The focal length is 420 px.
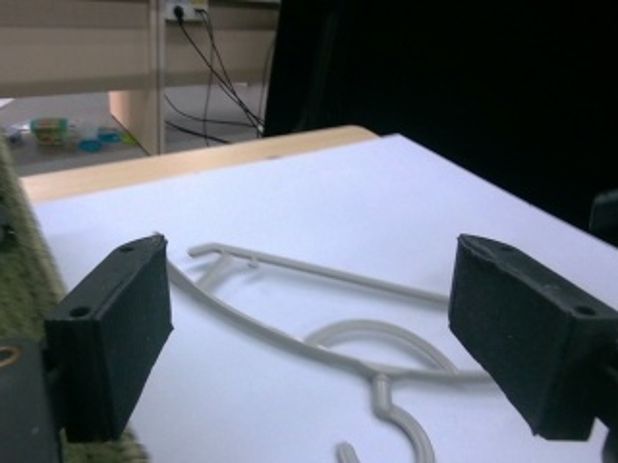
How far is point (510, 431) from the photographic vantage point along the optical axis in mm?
306

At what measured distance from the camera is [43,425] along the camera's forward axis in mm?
48

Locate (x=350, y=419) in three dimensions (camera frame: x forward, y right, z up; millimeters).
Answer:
(286, 28, -128)

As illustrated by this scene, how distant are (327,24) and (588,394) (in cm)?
155.8

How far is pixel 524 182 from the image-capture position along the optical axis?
3.567ft

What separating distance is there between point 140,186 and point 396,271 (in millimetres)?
300

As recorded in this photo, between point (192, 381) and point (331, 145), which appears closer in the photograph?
point (192, 381)

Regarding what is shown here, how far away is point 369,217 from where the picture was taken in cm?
50.9

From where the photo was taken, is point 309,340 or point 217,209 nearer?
point 309,340

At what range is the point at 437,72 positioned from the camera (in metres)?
1.222

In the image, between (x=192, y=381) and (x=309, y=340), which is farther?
(x=309, y=340)

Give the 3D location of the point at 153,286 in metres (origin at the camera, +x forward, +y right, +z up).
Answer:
(0.086, -0.033, -0.012)

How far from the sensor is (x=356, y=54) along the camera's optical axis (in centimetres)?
145.4

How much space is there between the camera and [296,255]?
0.421 metres

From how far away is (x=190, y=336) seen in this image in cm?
31.3

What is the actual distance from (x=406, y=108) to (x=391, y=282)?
3.469ft

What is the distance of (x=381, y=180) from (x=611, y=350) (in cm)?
53.4

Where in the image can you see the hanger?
[323, 334]
